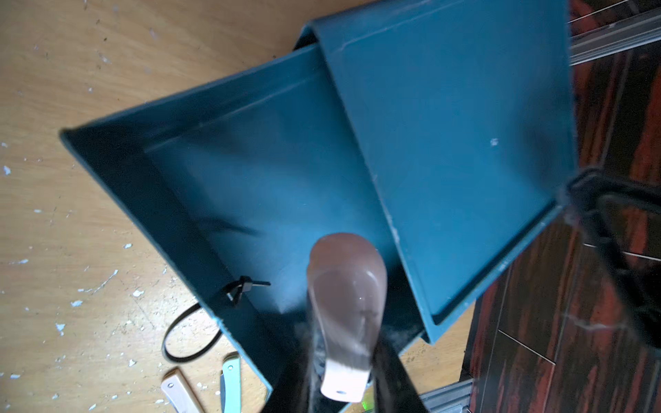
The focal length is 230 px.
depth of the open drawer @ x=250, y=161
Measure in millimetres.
153 millimetres
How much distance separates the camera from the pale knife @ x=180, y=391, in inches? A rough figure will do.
12 inches
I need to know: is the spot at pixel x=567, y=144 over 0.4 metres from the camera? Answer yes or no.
no
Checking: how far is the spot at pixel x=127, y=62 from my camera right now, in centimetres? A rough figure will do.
24 centimetres
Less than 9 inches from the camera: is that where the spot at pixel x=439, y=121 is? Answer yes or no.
yes
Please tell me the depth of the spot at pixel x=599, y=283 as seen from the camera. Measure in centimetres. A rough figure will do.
41 centimetres
